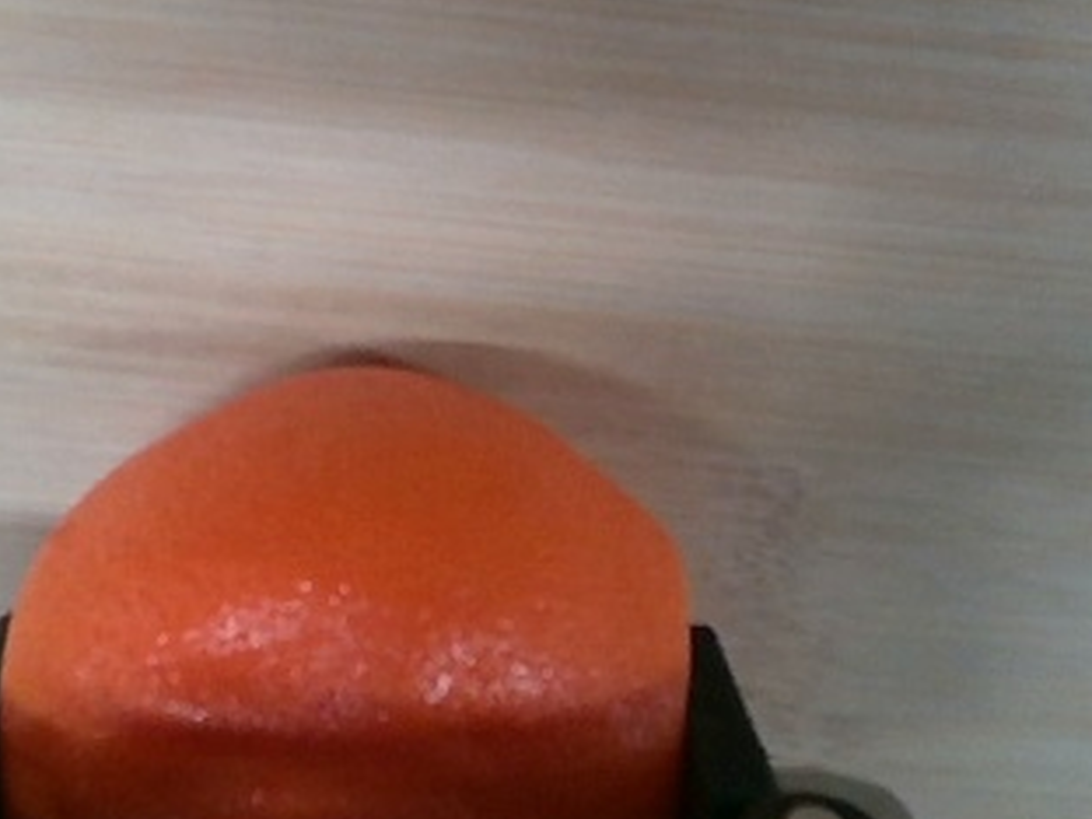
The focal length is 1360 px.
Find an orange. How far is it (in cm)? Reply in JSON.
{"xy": [348, 652], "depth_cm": 11.9}
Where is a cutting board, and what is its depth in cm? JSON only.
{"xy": [1034, 253], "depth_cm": 15.8}
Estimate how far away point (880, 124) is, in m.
0.153
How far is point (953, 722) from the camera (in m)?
0.180
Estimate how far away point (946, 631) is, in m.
0.175
